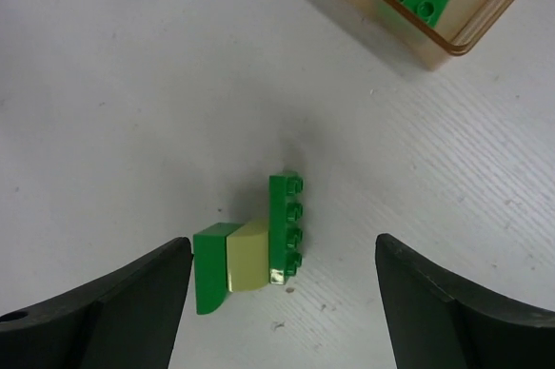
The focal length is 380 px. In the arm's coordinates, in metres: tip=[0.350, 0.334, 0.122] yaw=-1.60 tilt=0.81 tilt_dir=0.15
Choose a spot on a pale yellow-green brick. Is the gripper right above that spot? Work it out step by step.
Pale yellow-green brick: pixel (248, 242)
Spot straight below the gripper: (315, 212)
Error right in the picture ≈ -0.031 m
Error up in the picture ≈ -0.010 m
Picture right, in the arm's axes = (cos(yaw), sin(yaw)) = (cos(-1.60), sin(-1.60)) = (-0.029, -1.000)
Picture up, in the arm's axes = (-sin(yaw), cos(yaw)) = (1.000, -0.029)
Move = error right × picture right + error up × picture up = -0.031 × (-0.029, -1.000) + (-0.010) × (1.000, -0.029) = (-0.009, 0.031) m
New position = tip + move = (0.350, 0.334) + (-0.009, 0.031) = (0.341, 0.365) m
Distance to move = √((-0.009)² + 0.031²) = 0.032 m
Lined up (within 0.02 m)? 0.032 ≥ 0.02, so no
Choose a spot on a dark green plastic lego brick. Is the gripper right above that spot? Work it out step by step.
Dark green plastic lego brick: pixel (210, 240)
Spot straight below the gripper: (315, 212)
Error right in the picture ≈ -0.051 m
Error up in the picture ≈ -0.009 m
Picture right, in the arm's axes = (cos(yaw), sin(yaw)) = (cos(-1.60), sin(-1.60)) = (-0.029, -1.000)
Picture up, in the arm's axes = (-sin(yaw), cos(yaw)) = (1.000, -0.029)
Move = error right × picture right + error up × picture up = -0.051 × (-0.029, -1.000) + (-0.009) × (1.000, -0.029) = (-0.008, 0.051) m
New position = tip + move = (0.350, 0.334) + (-0.008, 0.051) = (0.342, 0.385) m
Distance to move = √((-0.008)² + 0.051²) = 0.052 m
Lined up (within 0.02 m)? 0.052 ≥ 0.02, so no
